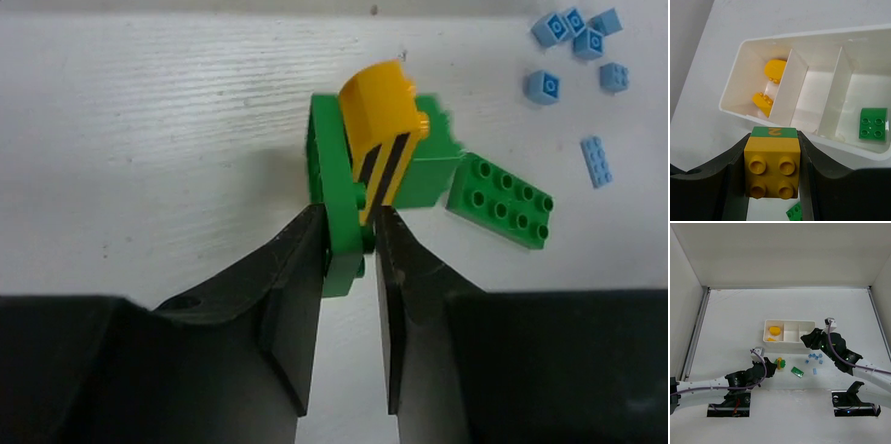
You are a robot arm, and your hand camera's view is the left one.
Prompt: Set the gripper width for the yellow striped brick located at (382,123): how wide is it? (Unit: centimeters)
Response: around 2.5 cm

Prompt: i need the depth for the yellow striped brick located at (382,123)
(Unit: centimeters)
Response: around 14.6 cm

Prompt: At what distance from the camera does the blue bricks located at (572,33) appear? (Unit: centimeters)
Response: around 30.0 cm

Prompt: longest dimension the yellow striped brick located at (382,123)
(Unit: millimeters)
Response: around 46 mm

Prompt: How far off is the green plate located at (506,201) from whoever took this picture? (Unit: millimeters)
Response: around 249 mm

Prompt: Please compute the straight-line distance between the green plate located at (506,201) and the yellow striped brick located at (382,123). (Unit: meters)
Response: around 0.127 m

